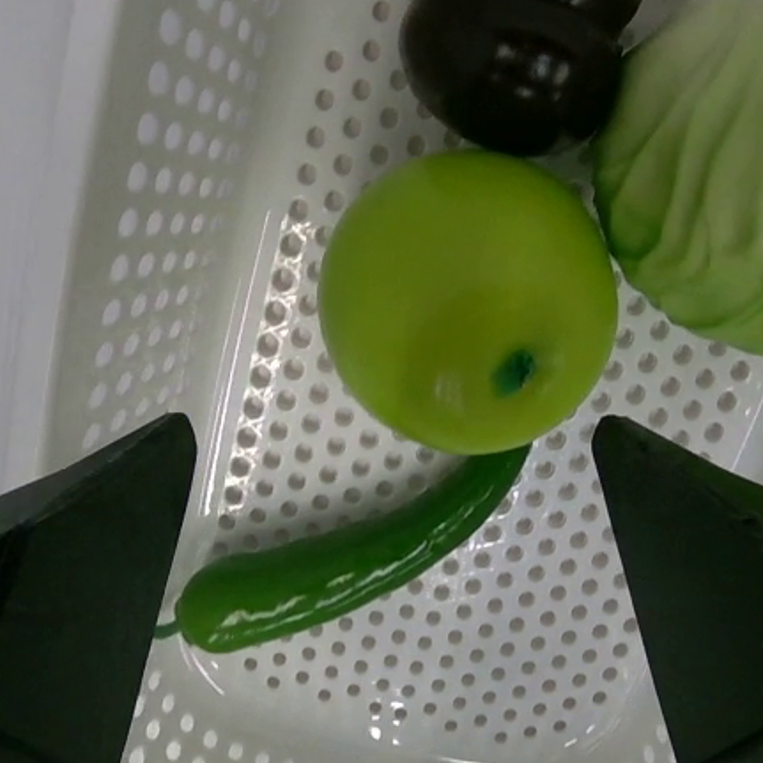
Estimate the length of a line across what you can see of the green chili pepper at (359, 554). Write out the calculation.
Actual size ≈ 13.4 cm
Opposite edges: (164, 635), (503, 496)
Size in the image = √((503 - 164)² + (635 - 496)²) = 366 px
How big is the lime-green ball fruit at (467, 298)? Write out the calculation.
Actual size ≈ 7.5 cm
Opposite edges: (451, 153), (484, 452)
Size in the image = √((484 - 451)² + (452 - 153)²) = 301 px
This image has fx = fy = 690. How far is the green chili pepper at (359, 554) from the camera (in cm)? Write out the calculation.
Distance = focal length · actual size / size in the image = 690 · 13.4 / 366 = 25.3 cm
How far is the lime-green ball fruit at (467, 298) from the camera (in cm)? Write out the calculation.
Distance = focal length · actual size / size in the image = 690 · 7.5 / 301 = 17.2 cm
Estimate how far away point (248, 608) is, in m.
0.232
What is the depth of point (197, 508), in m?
0.256
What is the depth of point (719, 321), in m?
0.170
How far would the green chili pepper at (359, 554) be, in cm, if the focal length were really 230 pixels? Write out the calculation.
Distance = focal length · actual size / size in the image = 230 · 13.4 / 366 = 8.4 cm
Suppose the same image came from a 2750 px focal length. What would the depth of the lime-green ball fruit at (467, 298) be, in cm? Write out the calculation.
Distance = focal length · actual size / size in the image = 2750 · 7.5 / 301 = 68.5 cm
